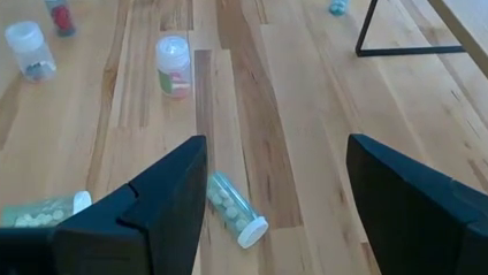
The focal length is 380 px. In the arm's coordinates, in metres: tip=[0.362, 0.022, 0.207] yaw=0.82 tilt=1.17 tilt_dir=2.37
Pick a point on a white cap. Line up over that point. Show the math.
White cap: at (257, 228)
Where the gripper would land: below the image
Offset right in the image ~ 0.005 m
Offset up in the image ~ 0.066 m
Image right, in the arm's axes = (cos(yaw), sin(yaw)) = (cos(0.82), sin(0.82)) = (0.682, 0.731)
Image up, in the arm's axes = (-sin(yaw), cos(yaw)) = (-0.731, 0.682)
Move = offset right * image right + offset up * image up = 0.005 * (0.682, 0.731) + 0.066 * (-0.731, 0.682) = (-0.045, 0.049) m
Goal = tip + move = (0.362, 0.022) + (-0.045, 0.049) = (0.317, 0.071) m
Distance to move = sqrt((-0.045)**2 + 0.049**2) = 0.067 m
Already lined up (within 0.02 m)? 0.067 >= 0.02, so no
